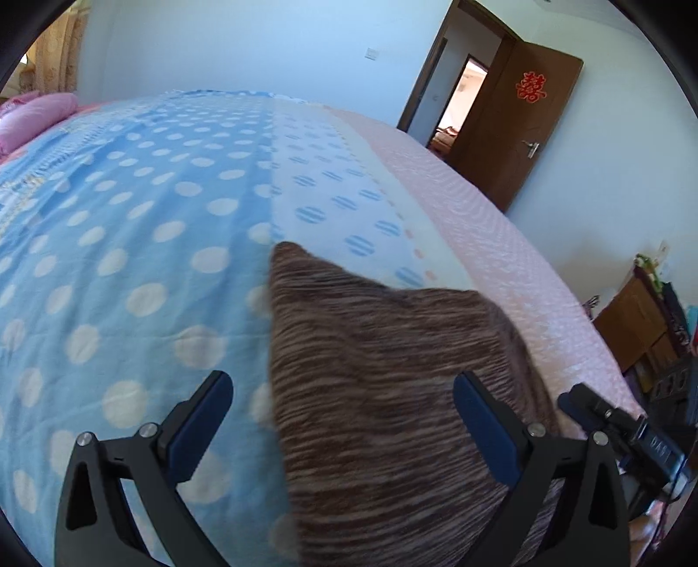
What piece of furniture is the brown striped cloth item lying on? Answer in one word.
Bed
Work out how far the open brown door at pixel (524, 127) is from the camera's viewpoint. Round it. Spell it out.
Fifty-eight inches.
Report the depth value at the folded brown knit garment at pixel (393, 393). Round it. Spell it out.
Five inches.
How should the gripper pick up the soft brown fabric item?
Pinch a fold of the fabric gently between the fingers and lift it slowly, without catching the sheet beneath.
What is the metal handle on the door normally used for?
Opening and closing the door
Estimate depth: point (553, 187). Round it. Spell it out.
Fifty-six inches.
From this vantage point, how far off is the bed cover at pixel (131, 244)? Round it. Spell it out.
Six inches.
